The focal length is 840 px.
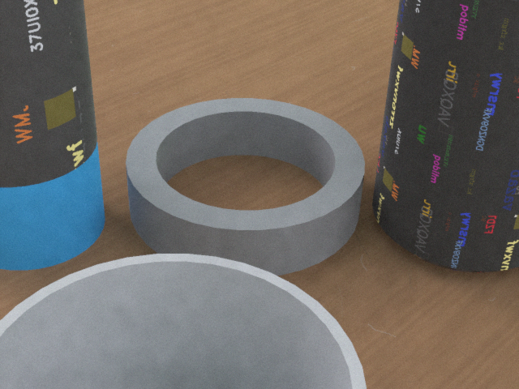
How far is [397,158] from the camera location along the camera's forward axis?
32.3 centimetres

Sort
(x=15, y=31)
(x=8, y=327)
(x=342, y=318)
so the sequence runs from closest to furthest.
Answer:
(x=8, y=327) → (x=15, y=31) → (x=342, y=318)

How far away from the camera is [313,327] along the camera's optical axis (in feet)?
0.641

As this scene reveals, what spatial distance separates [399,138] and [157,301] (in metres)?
0.141

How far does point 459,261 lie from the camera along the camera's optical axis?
0.326 metres

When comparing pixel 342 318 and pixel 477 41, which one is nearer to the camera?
pixel 477 41

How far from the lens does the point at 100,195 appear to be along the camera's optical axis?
34.4 centimetres

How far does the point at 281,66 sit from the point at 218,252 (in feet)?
0.601

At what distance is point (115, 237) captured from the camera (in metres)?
0.347

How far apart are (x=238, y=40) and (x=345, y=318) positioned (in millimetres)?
238

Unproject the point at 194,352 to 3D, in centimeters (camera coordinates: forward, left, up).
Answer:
(22.0, 1.7, -4.2)

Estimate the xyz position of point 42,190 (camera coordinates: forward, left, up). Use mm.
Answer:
(310, 80, 1)

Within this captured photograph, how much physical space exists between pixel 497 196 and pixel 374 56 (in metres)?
0.202

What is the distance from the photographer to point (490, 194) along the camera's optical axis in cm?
30.6

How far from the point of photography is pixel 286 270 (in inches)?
13.01

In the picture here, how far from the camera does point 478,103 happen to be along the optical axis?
287 mm

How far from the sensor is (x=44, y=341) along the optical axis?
0.199 meters

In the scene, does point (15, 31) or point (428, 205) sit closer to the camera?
point (15, 31)

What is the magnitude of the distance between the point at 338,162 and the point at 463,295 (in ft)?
0.248

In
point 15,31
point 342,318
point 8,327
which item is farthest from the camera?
point 342,318

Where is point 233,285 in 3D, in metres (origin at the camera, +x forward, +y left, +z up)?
(0.208, 0.007, -0.023)

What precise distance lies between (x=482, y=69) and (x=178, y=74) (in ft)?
0.727
